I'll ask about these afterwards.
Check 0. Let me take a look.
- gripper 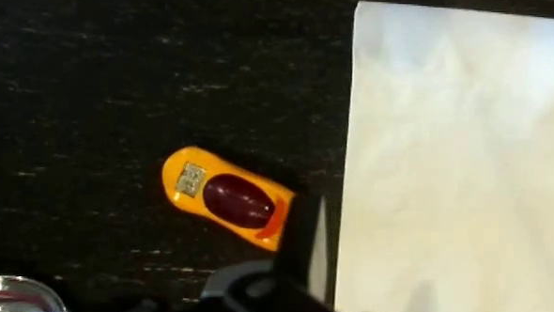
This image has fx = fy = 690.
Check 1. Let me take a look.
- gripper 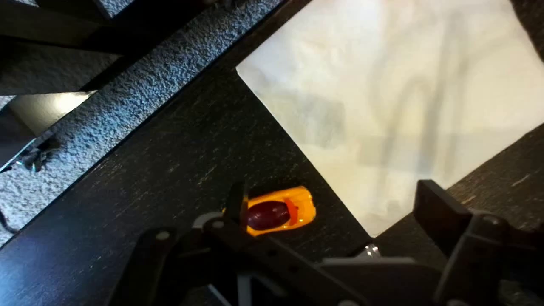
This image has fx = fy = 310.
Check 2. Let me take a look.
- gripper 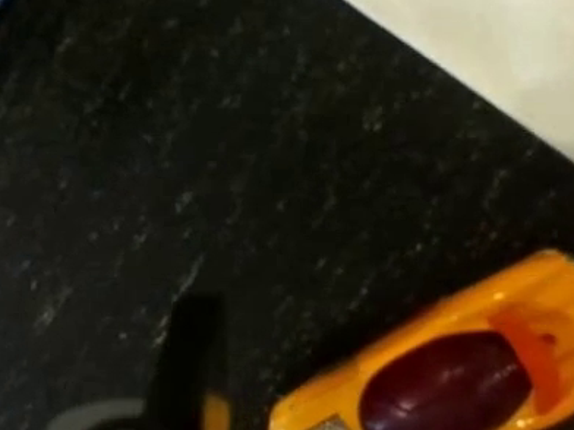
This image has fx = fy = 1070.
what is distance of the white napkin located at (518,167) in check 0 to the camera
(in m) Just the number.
0.323

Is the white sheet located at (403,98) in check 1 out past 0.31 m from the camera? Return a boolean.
False

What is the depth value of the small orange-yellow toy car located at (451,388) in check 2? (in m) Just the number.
0.197

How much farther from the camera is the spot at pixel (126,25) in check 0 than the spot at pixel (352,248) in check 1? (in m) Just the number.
0.088

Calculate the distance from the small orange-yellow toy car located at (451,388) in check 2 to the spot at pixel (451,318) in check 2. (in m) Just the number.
0.013

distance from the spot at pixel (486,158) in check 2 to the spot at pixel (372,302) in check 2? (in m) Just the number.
0.037

